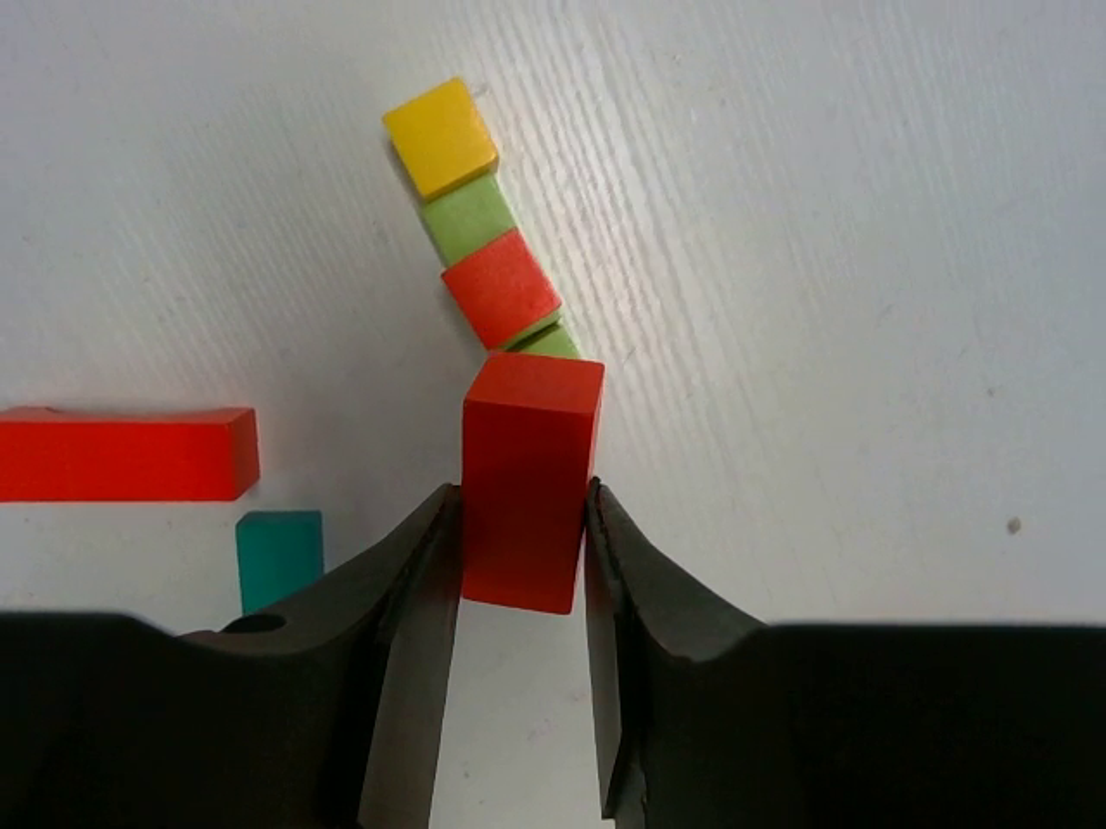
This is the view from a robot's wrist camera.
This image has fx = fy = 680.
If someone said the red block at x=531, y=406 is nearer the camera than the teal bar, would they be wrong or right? right
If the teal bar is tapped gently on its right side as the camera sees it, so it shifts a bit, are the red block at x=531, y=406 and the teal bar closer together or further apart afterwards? further apart
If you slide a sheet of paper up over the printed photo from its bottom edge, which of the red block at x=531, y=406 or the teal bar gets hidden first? the teal bar
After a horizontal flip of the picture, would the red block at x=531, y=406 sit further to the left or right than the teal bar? left
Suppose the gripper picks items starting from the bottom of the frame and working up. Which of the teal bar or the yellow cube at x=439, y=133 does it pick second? the yellow cube
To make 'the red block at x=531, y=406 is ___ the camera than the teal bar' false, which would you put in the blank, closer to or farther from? farther from
